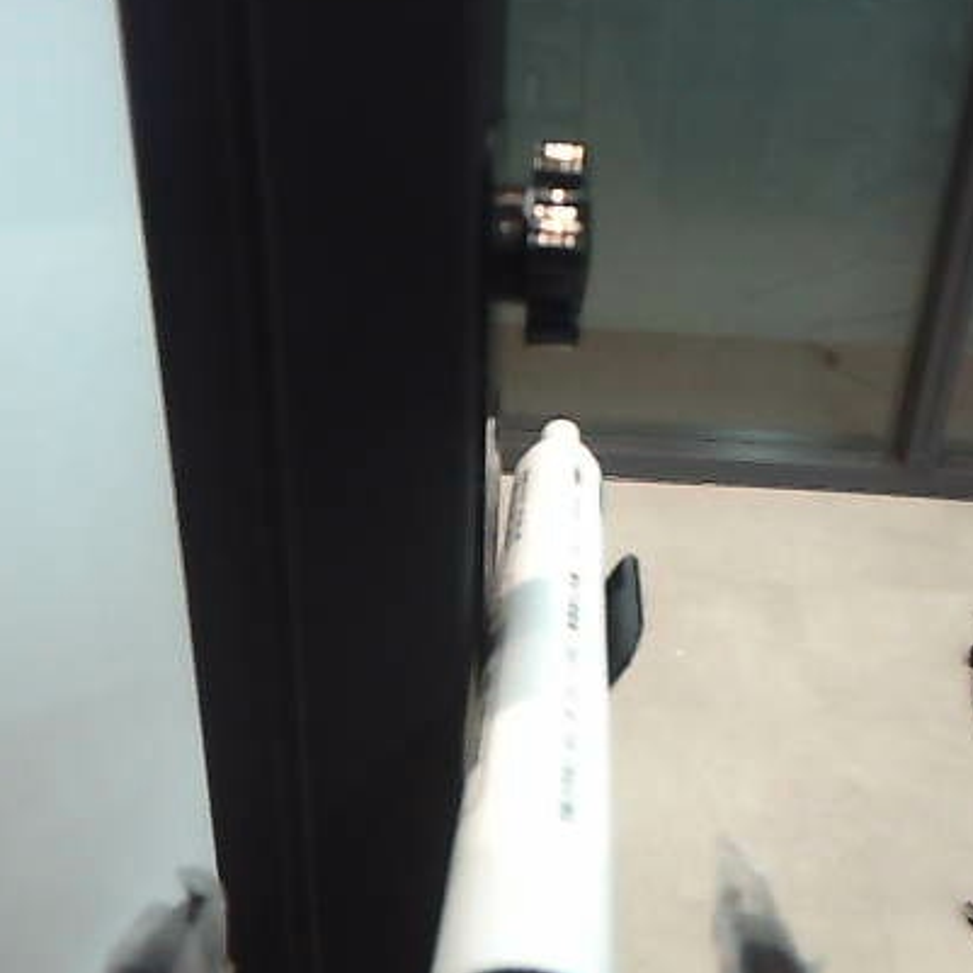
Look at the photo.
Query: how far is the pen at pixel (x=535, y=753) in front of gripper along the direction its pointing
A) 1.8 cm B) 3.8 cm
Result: A
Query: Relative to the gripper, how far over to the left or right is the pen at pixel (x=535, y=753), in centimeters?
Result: right by 0.5 cm
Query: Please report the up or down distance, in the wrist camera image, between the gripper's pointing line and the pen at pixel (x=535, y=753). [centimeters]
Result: up by 0.1 cm
